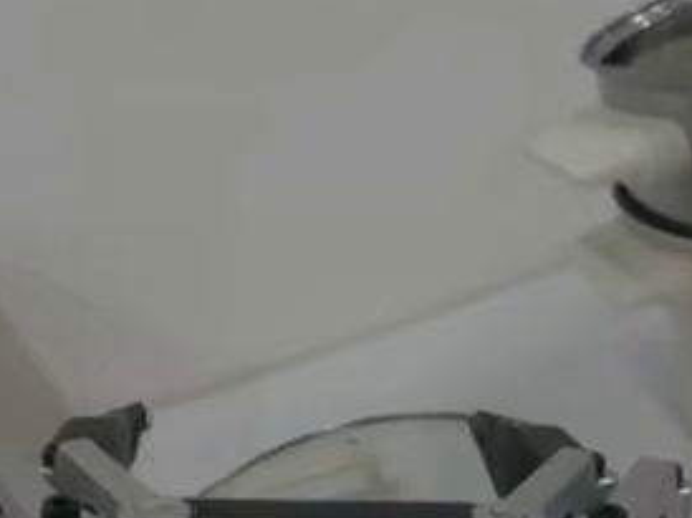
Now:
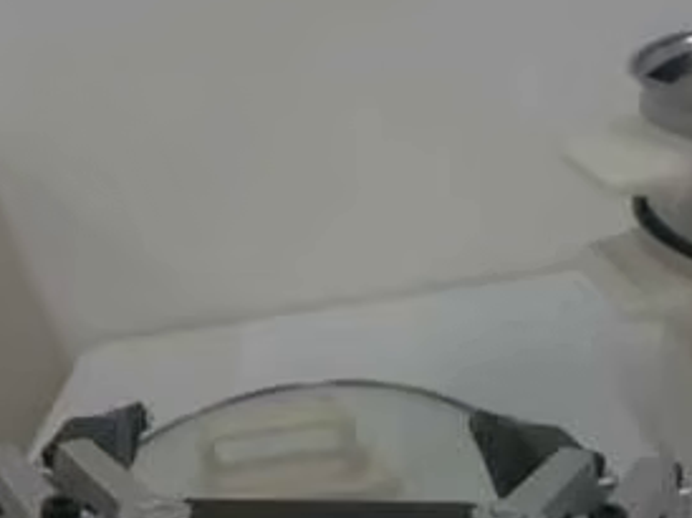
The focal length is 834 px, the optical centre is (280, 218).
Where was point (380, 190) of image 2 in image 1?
[370, 222]
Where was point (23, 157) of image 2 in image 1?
[15, 255]
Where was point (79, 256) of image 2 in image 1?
[86, 342]
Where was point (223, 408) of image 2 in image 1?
[252, 469]
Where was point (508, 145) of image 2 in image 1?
[488, 153]
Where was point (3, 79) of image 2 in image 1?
out of view
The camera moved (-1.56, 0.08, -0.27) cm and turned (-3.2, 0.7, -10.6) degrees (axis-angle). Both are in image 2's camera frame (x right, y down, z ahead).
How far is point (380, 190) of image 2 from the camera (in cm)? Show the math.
Same point in image 1: (370, 222)
Lens distortion: small
Corrected for the turn = (370, 222) rotated by (3.2, -0.7, 10.6) degrees = (362, 191)
Parallax in x = 362 - 380 = -18 px
Pixels from centre = 362 - 280 = 82 px
Depth = (focal length * move right - pixels from centre * move ahead) / parallax = (834 * (-1.56) - 82 * (-0.27)) / (-18) = (-1301.04 - (-22.14)) / (-18) = -1278.9 / (-18) = 71.1 cm
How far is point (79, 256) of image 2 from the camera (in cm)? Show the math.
Same point in image 1: (86, 342)
Lens distortion: small
Corrected for the turn = (86, 342) rotated by (3.2, -0.7, 10.6) degrees = (61, 257)
Parallax in x = 61 - 79 = -18 px
Pixels from centre = 61 - 280 = -219 px
Depth = (focal length * move right - pixels from centre * move ahead) / parallax = (834 * (-1.56) - (-219) * (-0.27)) / (-18) = (-1301.04 - 59.13) / (-18) = -1360.17 / (-18) = 75.6 cm
